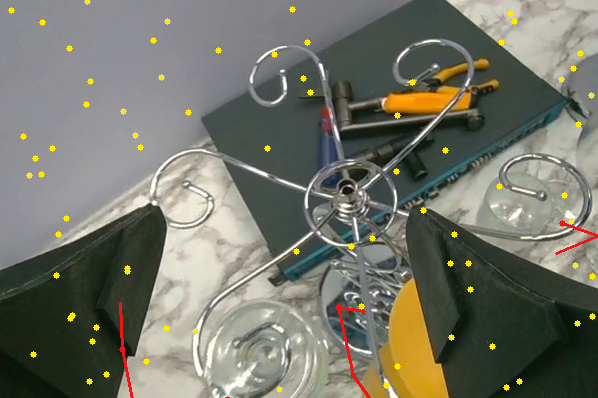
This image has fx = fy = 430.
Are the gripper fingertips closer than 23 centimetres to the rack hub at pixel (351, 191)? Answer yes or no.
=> yes
